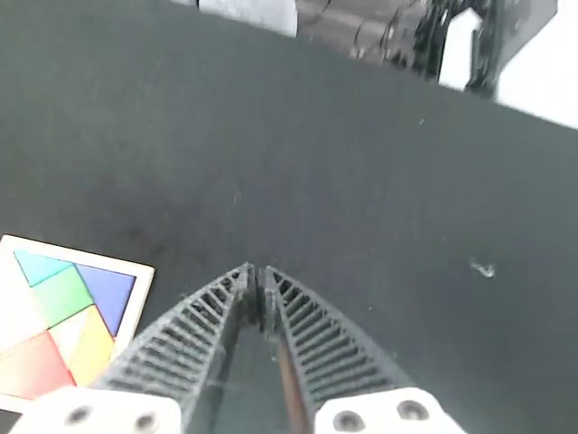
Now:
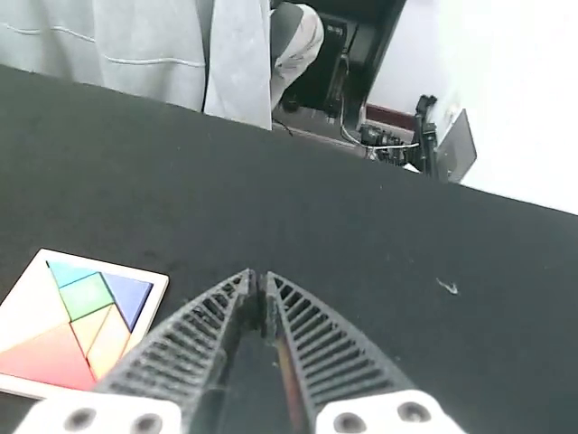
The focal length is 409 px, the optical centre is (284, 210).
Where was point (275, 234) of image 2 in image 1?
[279, 205]
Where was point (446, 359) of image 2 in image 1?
[466, 361]
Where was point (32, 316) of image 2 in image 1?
[6, 321]
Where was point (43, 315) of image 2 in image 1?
[18, 320]
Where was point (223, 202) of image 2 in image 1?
[215, 160]
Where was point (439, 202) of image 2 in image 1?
[490, 149]
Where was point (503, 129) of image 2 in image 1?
out of view
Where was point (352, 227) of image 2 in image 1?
[374, 191]
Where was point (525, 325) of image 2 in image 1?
[565, 316]
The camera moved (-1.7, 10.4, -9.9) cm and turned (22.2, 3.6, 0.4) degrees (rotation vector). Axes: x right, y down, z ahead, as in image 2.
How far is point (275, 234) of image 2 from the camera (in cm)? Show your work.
In image 1: (279, 205)
Lens distortion: small
Corrected for the turn = (279, 205) rotated by (-22.2, -3.6, -0.4) degrees = (252, 372)
Shift in y = 372 - 234 = 138 px
Pixels from centre = 372 - 210 = 162 px
Depth = (focal length · move down - pixels from centre · move ahead) / shift = (409 · 10.4 - 162 · (-9.9)) / 138 = (4253.6 - (-1603.8)) / 138 = 5857.4 / 138 = 42.4 cm
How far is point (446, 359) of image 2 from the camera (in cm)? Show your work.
In image 1: (466, 361)
Lens distortion: small
Corrected for the turn = (466, 361) rotated by (-22.2, -3.6, -0.4) degrees = (481, 573)
Shift in y = 573 - 359 = 214 px
Pixels from centre = 573 - 210 = 363 px
Depth = (focal length · move down - pixels from centre · move ahead) / shift = (409 · 10.4 - 363 · (-9.9)) / 214 = (4253.6 - (-3593.7)) / 214 = 7847.3 / 214 = 36.7 cm
